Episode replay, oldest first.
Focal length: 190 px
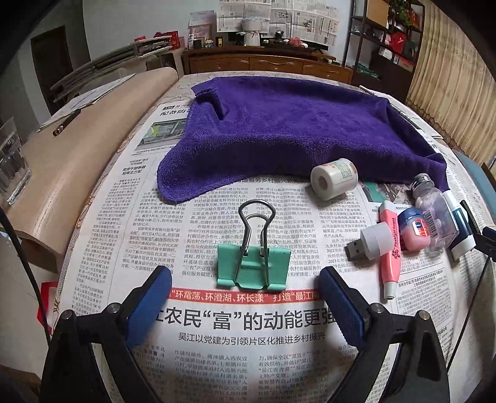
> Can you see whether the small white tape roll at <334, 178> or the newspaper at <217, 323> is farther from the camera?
the small white tape roll
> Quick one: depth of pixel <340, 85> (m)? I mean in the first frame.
0.395 metres
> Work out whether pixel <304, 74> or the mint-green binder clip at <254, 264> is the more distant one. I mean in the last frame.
pixel <304, 74>
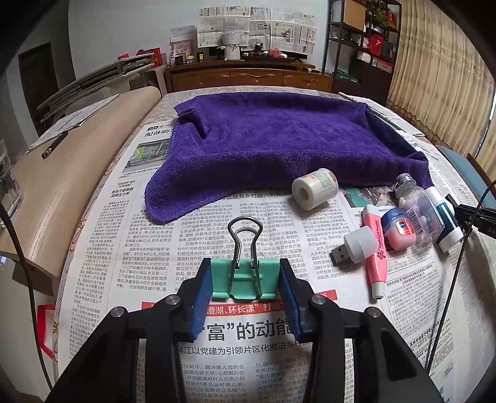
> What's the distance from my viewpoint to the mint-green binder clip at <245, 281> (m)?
0.111 metres
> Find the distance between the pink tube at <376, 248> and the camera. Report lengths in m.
0.116 metres
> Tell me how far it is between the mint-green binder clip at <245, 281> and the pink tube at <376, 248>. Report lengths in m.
0.098 metres
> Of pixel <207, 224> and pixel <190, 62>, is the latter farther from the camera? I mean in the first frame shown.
yes
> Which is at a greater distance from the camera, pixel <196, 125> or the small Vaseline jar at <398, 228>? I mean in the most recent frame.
pixel <196, 125>
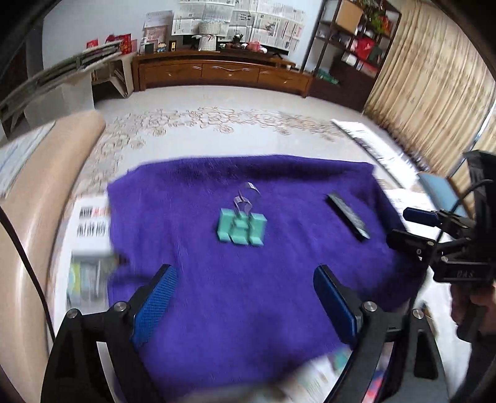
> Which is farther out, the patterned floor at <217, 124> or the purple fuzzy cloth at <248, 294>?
the patterned floor
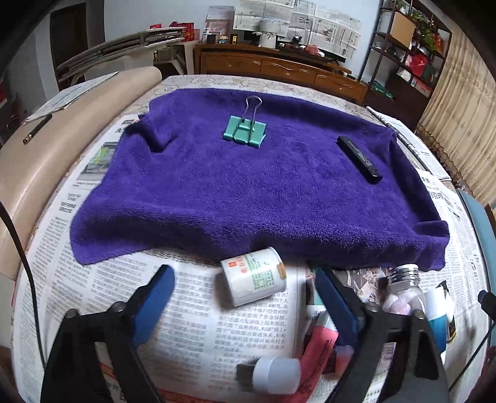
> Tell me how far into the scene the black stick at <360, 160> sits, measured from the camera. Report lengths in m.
0.195 metres
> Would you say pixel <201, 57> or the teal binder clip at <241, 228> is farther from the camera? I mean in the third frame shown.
pixel <201, 57>
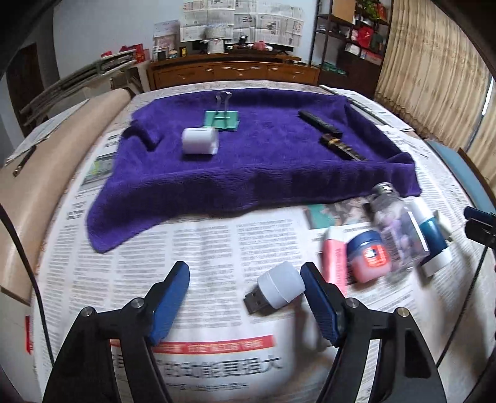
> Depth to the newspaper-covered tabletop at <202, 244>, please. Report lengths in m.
0.137 metres
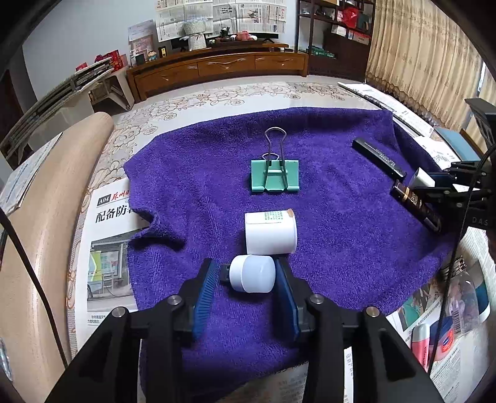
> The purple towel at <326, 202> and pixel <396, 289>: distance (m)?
0.098 metres
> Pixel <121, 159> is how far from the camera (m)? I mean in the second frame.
0.221 metres
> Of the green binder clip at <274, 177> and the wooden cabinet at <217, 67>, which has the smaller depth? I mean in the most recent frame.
the green binder clip
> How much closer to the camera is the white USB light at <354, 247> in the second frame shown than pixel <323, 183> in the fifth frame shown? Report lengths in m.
0.032 metres
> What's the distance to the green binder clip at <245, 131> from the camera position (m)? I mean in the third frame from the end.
0.192 metres
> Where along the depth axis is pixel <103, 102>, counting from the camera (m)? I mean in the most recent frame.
1.207 metres
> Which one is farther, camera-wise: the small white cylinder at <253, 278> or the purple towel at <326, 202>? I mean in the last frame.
the purple towel
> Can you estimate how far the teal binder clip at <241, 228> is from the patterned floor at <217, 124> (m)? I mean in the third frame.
0.230 metres
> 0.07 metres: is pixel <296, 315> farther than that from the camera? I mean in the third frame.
yes
